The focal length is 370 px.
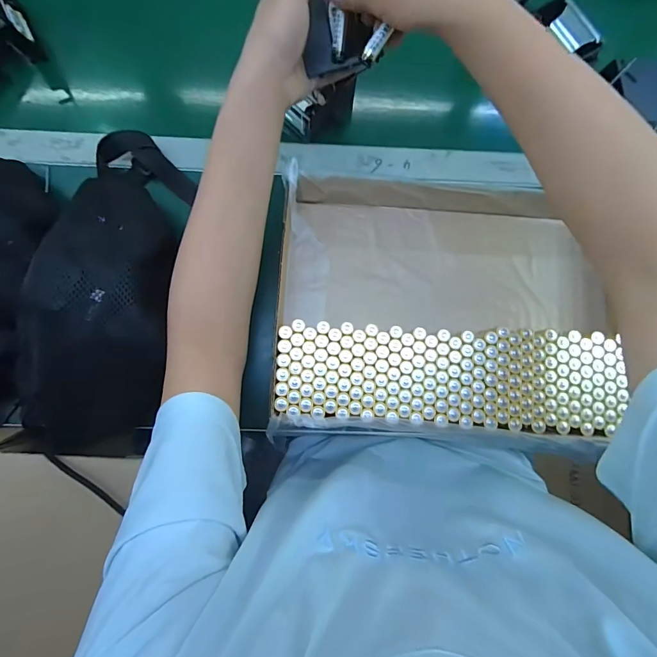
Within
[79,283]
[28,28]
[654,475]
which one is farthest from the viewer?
[28,28]

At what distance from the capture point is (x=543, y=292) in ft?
1.418

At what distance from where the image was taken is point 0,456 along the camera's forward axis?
1.187 ft

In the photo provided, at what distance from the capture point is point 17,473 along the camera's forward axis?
36.6 centimetres

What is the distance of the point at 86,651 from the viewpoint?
0.642 ft

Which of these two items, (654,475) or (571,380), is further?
(571,380)

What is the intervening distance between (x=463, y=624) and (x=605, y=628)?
7.2 cm

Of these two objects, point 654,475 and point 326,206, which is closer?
point 654,475

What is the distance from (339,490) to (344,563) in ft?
0.303

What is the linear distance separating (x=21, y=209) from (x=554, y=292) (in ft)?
1.957

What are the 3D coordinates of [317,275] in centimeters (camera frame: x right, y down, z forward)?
(-1.3, -6.1, 42.6)

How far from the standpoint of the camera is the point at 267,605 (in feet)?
0.731

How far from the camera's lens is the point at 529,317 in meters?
0.430

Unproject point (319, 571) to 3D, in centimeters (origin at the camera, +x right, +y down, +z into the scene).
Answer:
(-0.6, 17.0, 26.0)

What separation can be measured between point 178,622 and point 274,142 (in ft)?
1.207

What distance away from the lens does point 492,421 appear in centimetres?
36.9

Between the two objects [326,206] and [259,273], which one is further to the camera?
[326,206]

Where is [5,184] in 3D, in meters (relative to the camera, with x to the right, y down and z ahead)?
(-0.341, -0.153, 0.392)

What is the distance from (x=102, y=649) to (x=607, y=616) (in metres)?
0.268

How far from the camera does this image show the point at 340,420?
365mm

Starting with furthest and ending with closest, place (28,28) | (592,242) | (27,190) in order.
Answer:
(28,28) > (27,190) > (592,242)

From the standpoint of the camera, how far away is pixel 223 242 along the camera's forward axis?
34.0 centimetres

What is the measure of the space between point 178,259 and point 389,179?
227mm
